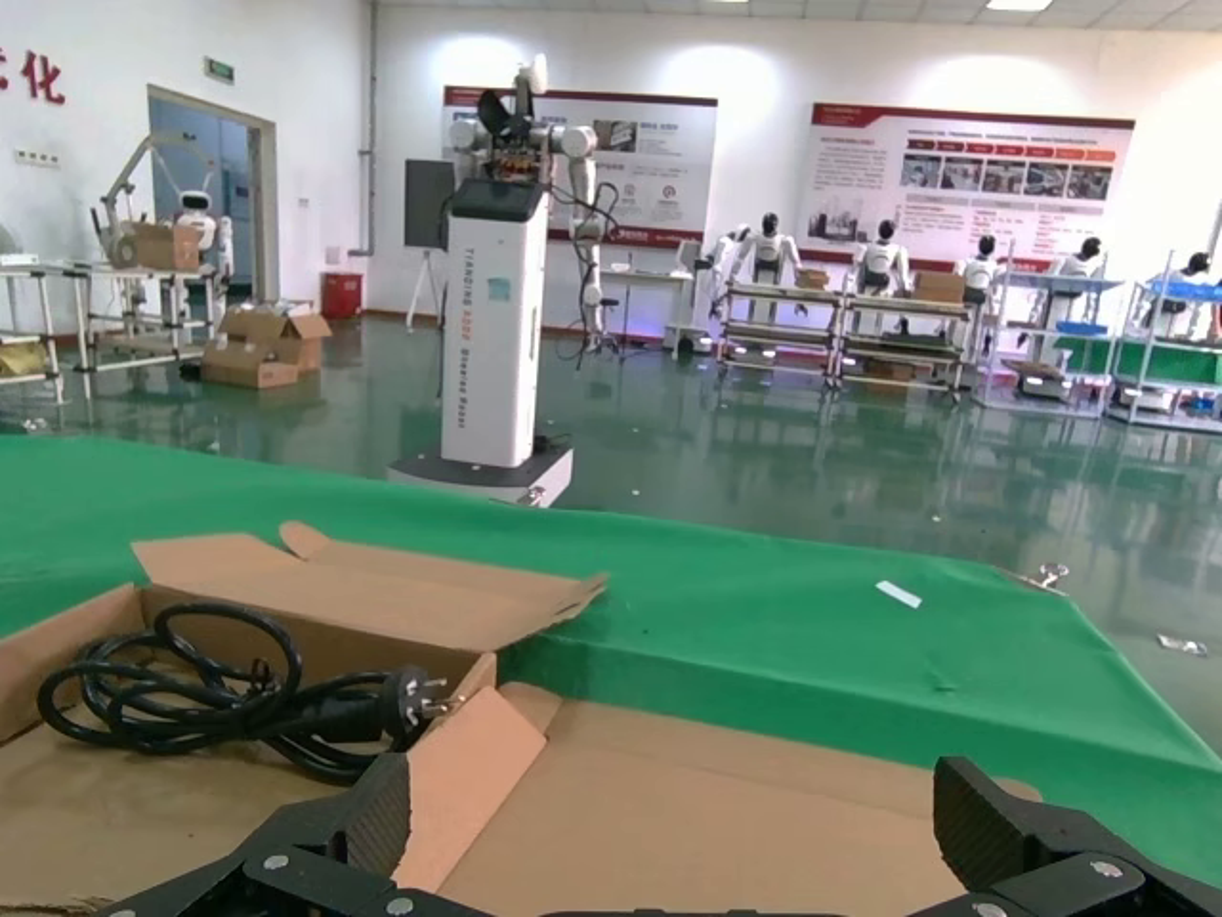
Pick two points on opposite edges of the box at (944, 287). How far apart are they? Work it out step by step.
Actual size ~ 36.5 cm
Opposite edges: (914, 284), (964, 290)
Size in the image = sqrt((964 - 914)**2 + (290 - 284)**2) = 50 px
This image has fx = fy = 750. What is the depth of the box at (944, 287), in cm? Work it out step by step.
Depth = focal length * actual size / size in the image = 750 * 36.5 / 50 = 547.5 cm
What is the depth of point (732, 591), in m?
0.65
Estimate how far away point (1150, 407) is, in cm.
538.5
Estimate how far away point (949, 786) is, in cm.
14.0
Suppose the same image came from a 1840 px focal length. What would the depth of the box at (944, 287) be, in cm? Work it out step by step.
Depth = focal length * actual size / size in the image = 1840 * 36.5 / 50 = 1343.2 cm
